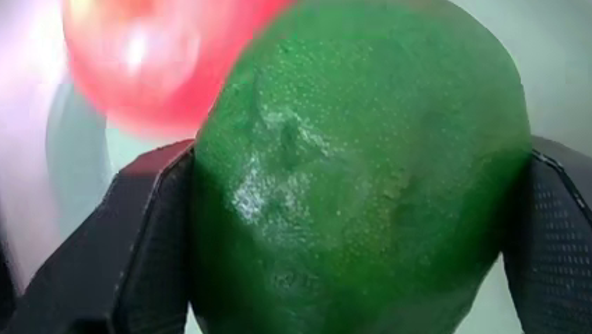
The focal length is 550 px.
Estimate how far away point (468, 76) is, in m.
0.079
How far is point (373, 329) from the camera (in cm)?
7.4
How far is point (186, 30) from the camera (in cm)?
15.1
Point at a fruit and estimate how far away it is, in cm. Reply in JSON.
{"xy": [363, 141], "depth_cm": 7.3}
